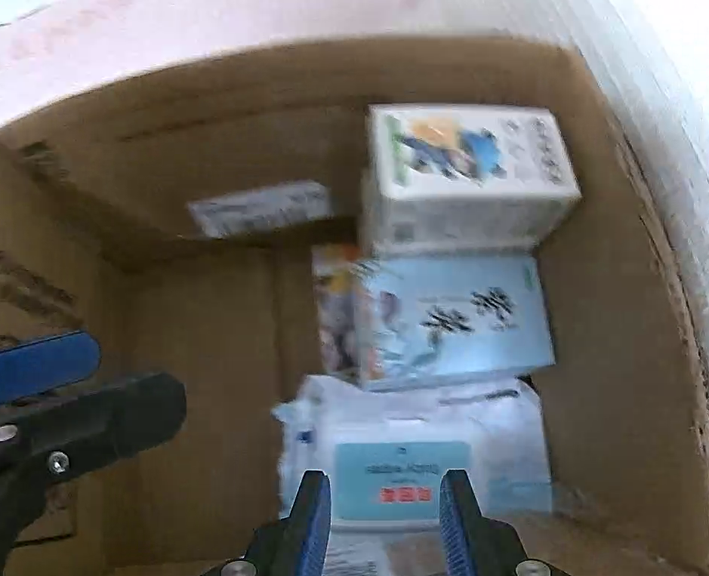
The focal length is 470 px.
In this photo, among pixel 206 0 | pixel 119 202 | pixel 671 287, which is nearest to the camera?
pixel 671 287

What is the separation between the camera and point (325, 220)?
0.260 m

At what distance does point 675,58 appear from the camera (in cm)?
13.7

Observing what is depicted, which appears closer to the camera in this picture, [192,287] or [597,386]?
[597,386]

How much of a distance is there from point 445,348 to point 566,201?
0.081m

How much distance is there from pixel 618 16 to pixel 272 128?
16.4 centimetres

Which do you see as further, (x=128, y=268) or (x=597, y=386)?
(x=128, y=268)

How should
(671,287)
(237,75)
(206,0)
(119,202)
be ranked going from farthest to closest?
(206,0) > (119,202) > (237,75) > (671,287)

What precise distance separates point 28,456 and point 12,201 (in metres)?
0.162

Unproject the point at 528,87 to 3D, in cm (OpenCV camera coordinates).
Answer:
(7.7, -9.4, 18.8)

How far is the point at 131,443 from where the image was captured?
0.286 ft

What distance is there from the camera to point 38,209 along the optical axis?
0.629 ft

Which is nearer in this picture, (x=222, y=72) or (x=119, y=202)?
(x=222, y=72)

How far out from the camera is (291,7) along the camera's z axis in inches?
15.65

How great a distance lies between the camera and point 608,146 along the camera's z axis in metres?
0.158

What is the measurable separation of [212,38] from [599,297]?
429 mm

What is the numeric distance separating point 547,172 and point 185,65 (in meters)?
0.147

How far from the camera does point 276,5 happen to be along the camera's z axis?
395 millimetres

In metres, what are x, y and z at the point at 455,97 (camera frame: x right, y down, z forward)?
(0.043, -0.087, 0.193)

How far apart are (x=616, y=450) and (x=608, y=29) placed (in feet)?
0.617

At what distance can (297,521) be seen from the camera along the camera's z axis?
3.52 inches

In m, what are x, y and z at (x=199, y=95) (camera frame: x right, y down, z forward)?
(-0.063, -0.081, 0.174)

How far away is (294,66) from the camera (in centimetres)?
17.1
